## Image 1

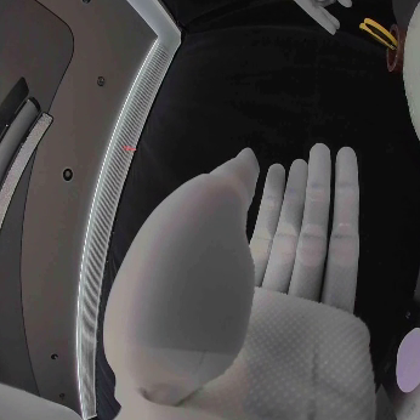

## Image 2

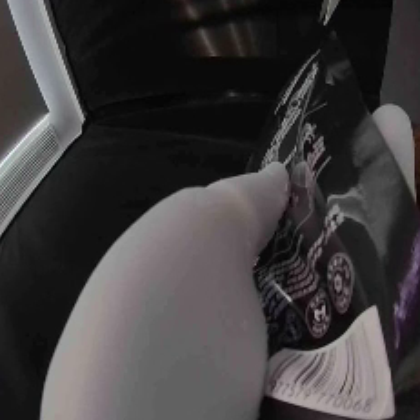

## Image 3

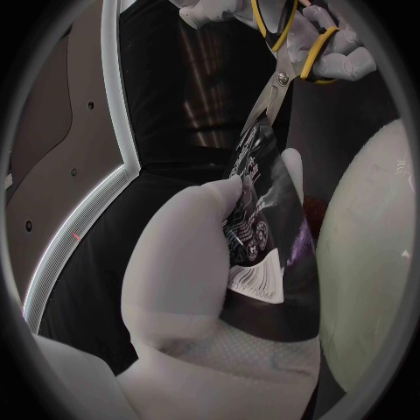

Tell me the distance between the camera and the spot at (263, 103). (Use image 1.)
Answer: 0.677 meters
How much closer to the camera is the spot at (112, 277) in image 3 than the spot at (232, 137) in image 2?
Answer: 0.507 meters
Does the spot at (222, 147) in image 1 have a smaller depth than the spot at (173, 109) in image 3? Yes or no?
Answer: yes
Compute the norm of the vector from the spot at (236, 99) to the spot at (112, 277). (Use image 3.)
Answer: 1.331 meters
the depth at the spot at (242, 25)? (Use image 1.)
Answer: 0.834 meters
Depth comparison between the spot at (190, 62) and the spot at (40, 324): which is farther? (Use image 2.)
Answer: the spot at (190, 62)
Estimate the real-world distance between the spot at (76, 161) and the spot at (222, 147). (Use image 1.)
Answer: 0.995 meters
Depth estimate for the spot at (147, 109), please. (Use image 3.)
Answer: 0.927 meters
